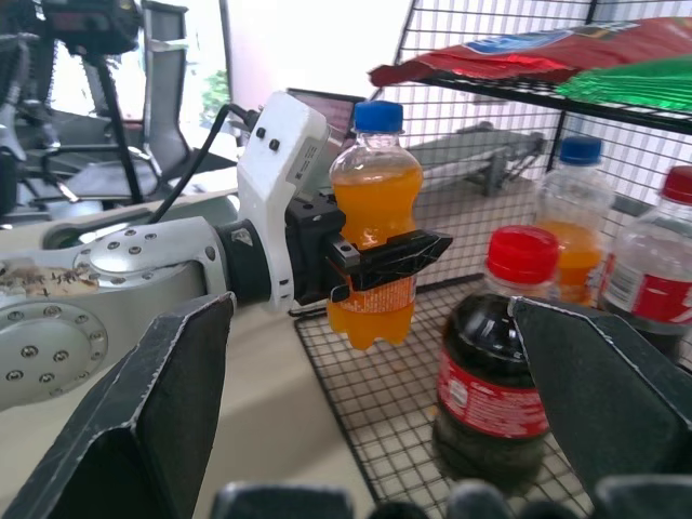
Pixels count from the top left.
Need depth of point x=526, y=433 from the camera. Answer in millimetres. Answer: 209
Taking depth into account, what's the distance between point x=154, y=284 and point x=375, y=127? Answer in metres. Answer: 0.141
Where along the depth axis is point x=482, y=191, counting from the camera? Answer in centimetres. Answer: 64.5
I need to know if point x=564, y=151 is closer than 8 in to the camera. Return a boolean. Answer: False
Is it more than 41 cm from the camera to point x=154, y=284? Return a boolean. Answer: False
